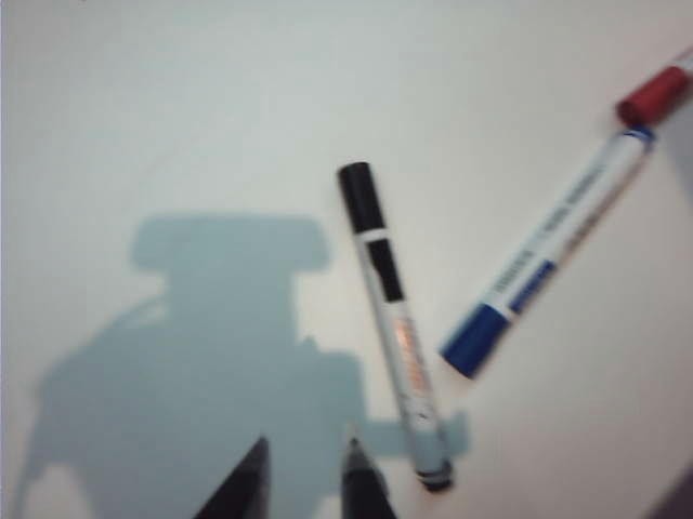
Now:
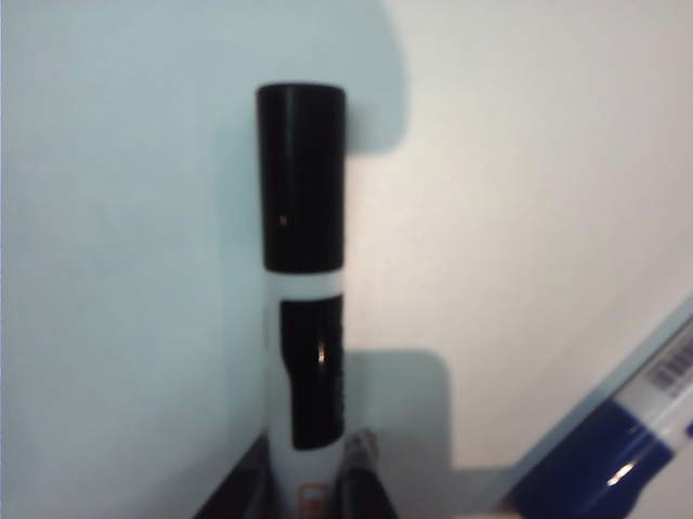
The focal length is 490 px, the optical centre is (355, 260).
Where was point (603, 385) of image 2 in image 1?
[481, 302]
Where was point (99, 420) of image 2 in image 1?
[252, 318]
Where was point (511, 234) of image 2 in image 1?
[431, 234]
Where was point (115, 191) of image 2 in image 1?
[269, 218]
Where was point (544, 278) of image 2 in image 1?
[447, 253]
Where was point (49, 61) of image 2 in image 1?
[248, 170]
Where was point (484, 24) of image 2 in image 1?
[412, 154]
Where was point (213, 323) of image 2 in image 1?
[305, 273]
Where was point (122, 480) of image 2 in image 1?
[260, 349]
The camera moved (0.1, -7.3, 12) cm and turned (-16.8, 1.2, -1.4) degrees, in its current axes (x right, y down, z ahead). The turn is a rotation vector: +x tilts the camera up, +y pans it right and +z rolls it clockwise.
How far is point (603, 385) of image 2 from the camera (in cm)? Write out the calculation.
In image 1: (481, 302)
Lens distortion: small
With the camera's turn undone = (481, 302) rotated by (16.8, -1.2, 1.4) degrees = (473, 160)
Shift in y = 160 - 385 = -225 px
Pixels from centre = 160 - 260 = -100 px
Depth = (focal length · move down - pixels from centre · move ahead) / shift = (490 · (-7.3) - (-100) · 12) / (-225) = (-3577 - (-1200)) / (-225) = -2377 / (-225) = 10.6 cm
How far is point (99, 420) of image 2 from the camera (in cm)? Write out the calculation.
In image 1: (252, 318)
Lens distortion: small
With the camera's turn undone = (252, 318) rotated by (16.8, -1.2, 1.4) degrees = (241, 170)
Shift in y = 170 - 420 = -250 px
Pixels from centre = 170 - 260 = -90 px
Depth = (focal length · move down - pixels from centre · move ahead) / shift = (490 · (-7.3) - (-90) · 12) / (-250) = (-3577 - (-1080)) / (-250) = -2497 / (-250) = 10.0 cm
